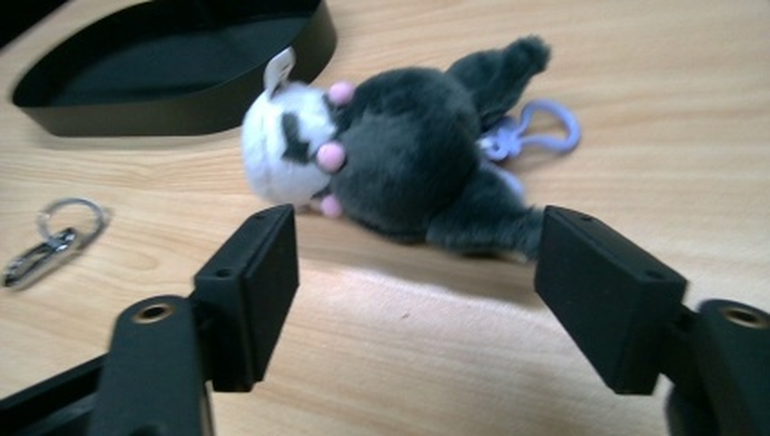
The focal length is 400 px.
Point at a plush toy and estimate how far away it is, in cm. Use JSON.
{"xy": [373, 151], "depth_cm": 13.8}
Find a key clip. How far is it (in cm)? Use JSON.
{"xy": [46, 257], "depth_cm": 21.5}
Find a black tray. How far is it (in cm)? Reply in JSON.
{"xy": [153, 75], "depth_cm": 33.6}
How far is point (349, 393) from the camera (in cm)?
13.3
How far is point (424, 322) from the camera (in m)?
0.141
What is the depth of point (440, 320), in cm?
14.0
